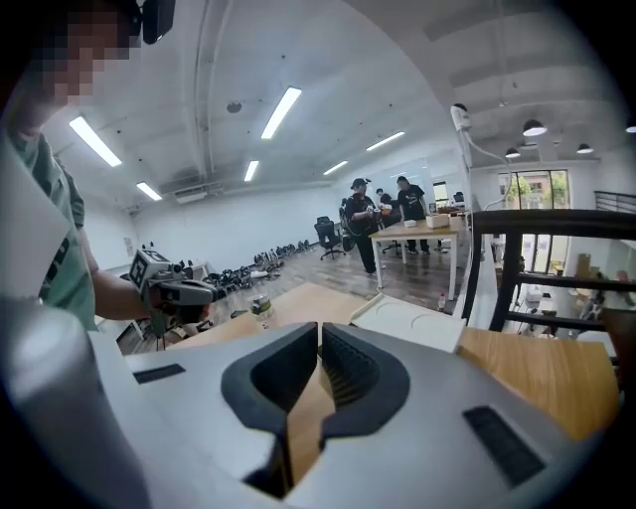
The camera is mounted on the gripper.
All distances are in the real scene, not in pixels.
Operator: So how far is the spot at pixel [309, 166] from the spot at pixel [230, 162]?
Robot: 321 cm.
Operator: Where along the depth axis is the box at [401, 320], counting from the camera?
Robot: 31 cm.
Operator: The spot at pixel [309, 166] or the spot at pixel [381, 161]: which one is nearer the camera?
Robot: The spot at pixel [381, 161].
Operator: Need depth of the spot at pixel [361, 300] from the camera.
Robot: 56 cm.
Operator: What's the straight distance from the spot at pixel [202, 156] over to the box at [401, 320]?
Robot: 442 cm.
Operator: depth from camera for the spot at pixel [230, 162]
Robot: 387 cm.
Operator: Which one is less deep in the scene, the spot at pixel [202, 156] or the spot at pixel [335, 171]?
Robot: The spot at pixel [202, 156].
